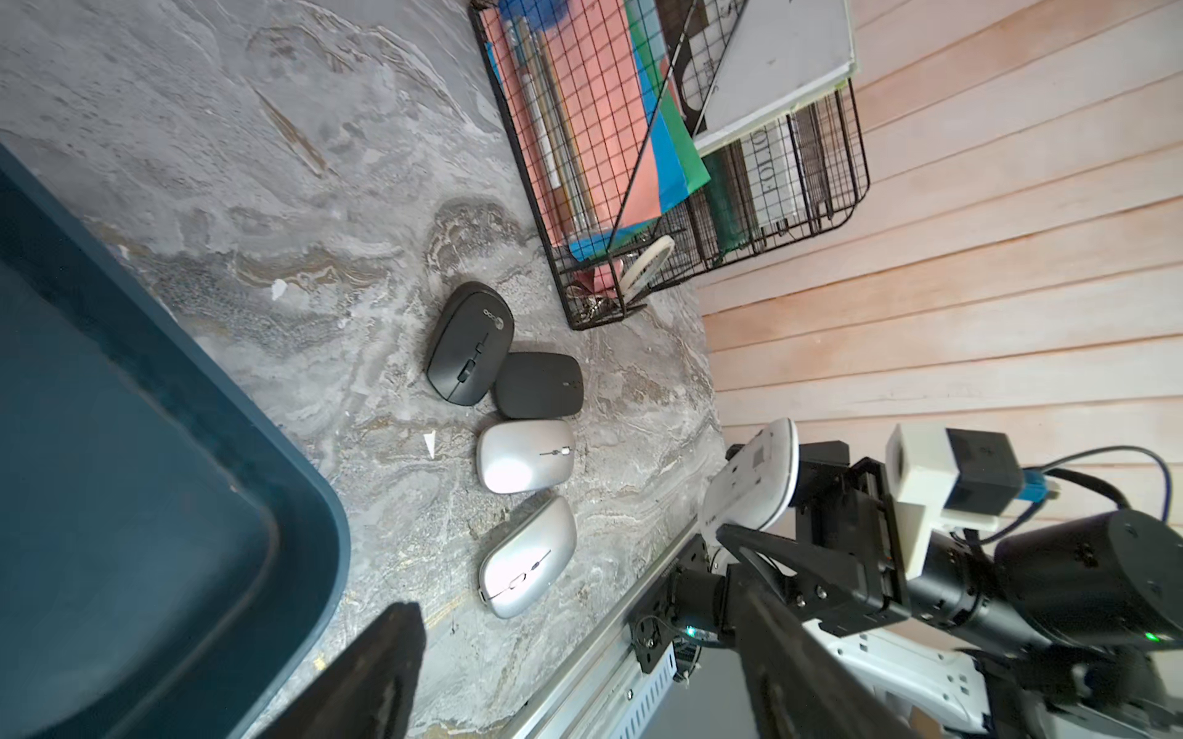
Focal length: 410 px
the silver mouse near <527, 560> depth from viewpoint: 338 mm.
